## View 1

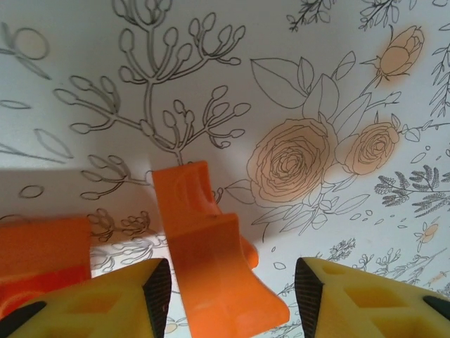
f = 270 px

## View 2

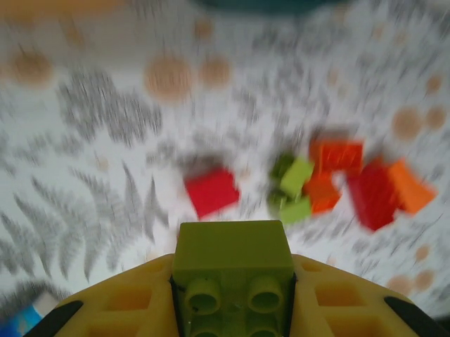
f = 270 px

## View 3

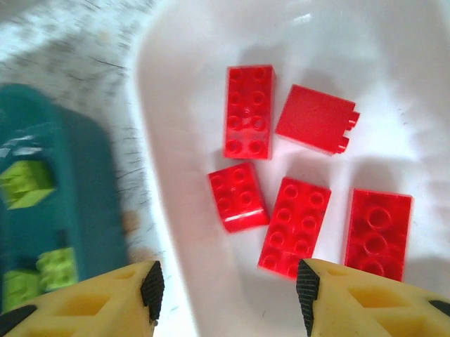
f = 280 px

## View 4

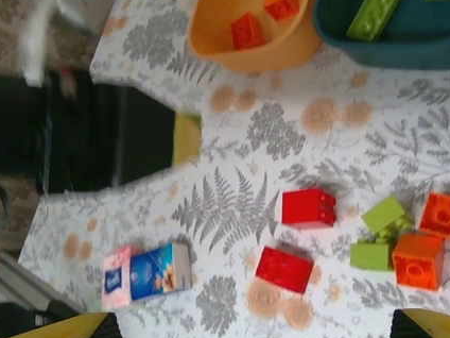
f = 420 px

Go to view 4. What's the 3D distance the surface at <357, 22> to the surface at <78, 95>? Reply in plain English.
That's roughly 31.2 centimetres.

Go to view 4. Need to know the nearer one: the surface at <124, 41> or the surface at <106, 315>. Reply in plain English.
The surface at <106, 315> is nearer.

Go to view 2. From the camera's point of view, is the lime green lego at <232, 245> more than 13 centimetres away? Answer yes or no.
No.

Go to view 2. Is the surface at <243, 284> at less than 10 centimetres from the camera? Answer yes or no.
Yes.

